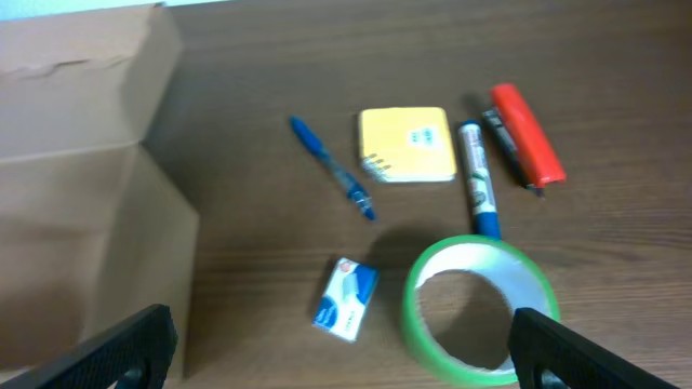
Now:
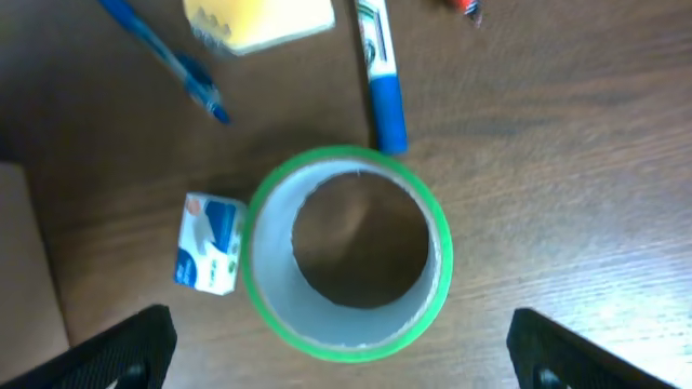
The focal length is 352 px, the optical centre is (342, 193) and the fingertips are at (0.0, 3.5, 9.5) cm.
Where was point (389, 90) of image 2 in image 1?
[491, 221]
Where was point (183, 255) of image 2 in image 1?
[325, 303]
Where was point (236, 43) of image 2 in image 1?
[390, 176]
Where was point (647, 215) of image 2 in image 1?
[670, 337]
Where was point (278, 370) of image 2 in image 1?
out of view
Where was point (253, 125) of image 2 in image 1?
[390, 226]
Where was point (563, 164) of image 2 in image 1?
[606, 291]
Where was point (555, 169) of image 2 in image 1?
[600, 293]
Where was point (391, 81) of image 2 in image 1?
[493, 216]
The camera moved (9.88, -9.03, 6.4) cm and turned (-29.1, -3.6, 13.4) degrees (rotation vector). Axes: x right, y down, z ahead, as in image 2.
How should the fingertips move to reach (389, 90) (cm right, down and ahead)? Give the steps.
Match in image 1: (491, 221)
Lens distortion: small
Corrected for the turn = (491, 221) rotated by (29.1, 3.6, -13.4) degrees = (519, -15)
Parallax in x = 519 - 389 = 130 px
Pixels from centre = 519 - 342 = 177 px
Depth = (focal length * move right - pixels from centre * move ahead) / parallax = (352 * 9.88 - 177 * 6.4) / 130 = (3477.76 - 1132.8) / 130 = 2344.96 / 130 = 18.0 cm
Right of the camera = (x - centre x) * depth / focal length = (389 - 342) * 18.0 / 352 = 2.4 cm
Down from the camera = (y - centre y) * depth / focal length = (90 - 193) * 18.0 / 352 = -5.3 cm
Offset = (right, down, depth) - fingertips = (2.4, -5.3, 18.0) - (0.0, 3.5, 9.5) = (2.4, -8.8, 8.5) cm
Between the fingers? no
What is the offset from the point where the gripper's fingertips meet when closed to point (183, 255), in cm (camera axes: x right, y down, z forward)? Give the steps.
Match in image 1: (325, 303)
Lens distortion: small
Corrected for the turn = (325, 303) rotated by (29.1, 3.6, -13.4) degrees = (352, 120)
Parallax in x = 352 - 183 = 169 px
Pixels from centre = 352 - 342 = 10 px
Depth = (focal length * move right - pixels from centre * move ahead) / parallax = (352 * 9.88 - 10 * 6.4) / 169 = (3477.76 - 64) / 169 = 3413.76 / 169 = 20.2 cm
Right of the camera = (x - centre x) * depth / focal length = (183 - 342) * 20.2 / 352 = -9.1 cm
Down from the camera = (y - centre y) * depth / focal length = (255 - 193) * 20.2 / 352 = 3.6 cm
Offset = (right, down, depth) - fingertips = (-9.1, 3.6, 20.2) - (0.0, 3.5, 9.5) = (-9.1, 0.1, 10.7) cm
Between the fingers? no
